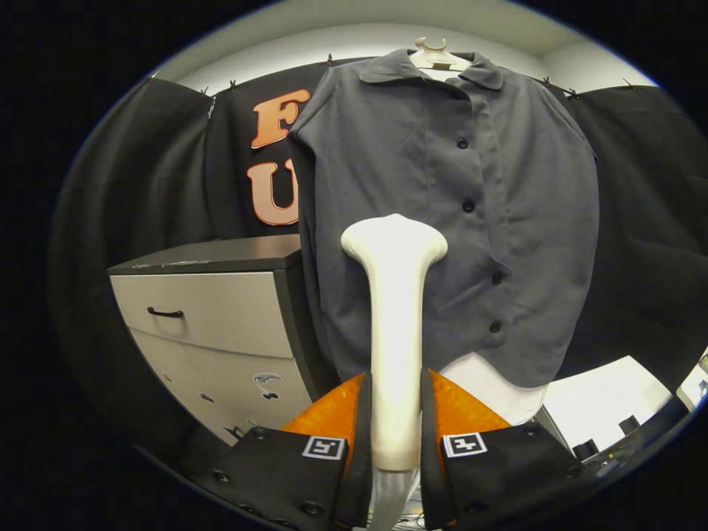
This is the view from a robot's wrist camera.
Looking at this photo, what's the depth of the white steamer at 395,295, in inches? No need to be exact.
The camera is 7 inches from the white steamer at 395,295.

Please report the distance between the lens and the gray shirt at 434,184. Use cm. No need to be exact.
It's roughly 28 centimetres from the lens.

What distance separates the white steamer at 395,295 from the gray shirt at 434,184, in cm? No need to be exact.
Close to 19 centimetres.

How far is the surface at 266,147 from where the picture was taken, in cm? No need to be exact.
I'd say 96 centimetres.

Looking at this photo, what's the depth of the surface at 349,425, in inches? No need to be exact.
Looks like 3 inches.

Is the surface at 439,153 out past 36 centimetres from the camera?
No.

